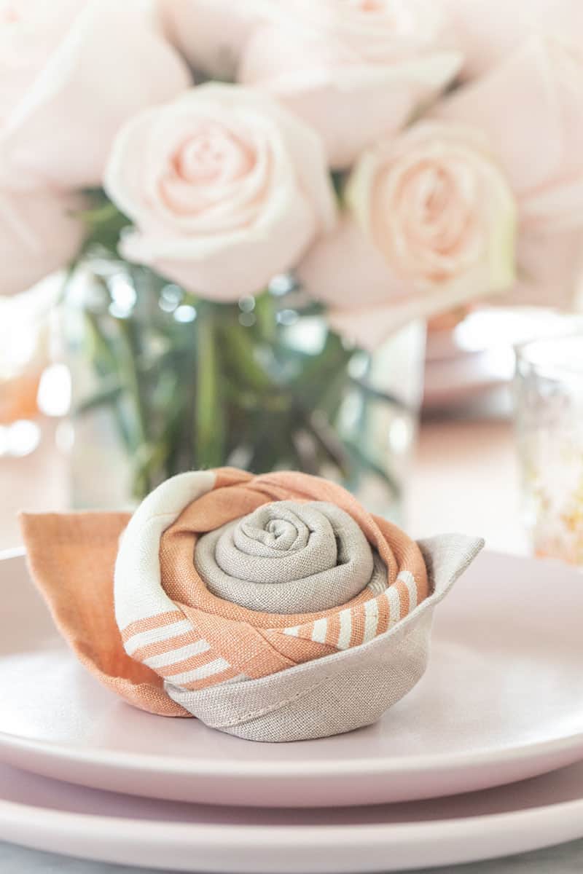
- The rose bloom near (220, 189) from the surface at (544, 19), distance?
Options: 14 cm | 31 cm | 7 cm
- 14 cm
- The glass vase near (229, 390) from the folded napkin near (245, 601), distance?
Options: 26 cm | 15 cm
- 26 cm
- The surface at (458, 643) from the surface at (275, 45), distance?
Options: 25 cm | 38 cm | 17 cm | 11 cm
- 25 cm
